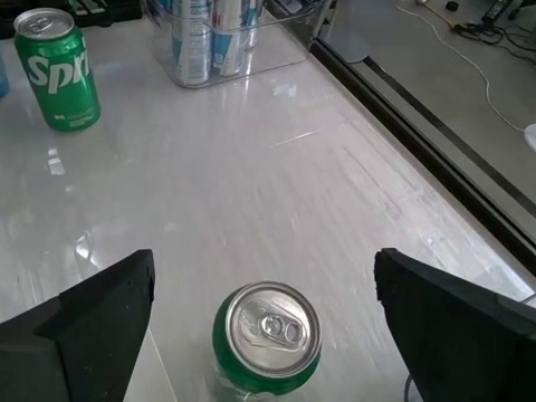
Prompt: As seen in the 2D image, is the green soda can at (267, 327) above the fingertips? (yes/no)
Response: No

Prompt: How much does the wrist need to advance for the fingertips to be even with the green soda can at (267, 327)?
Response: 71 mm

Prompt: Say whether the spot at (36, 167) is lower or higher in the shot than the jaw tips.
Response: Higher

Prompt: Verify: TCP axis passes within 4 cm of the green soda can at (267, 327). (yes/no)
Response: No

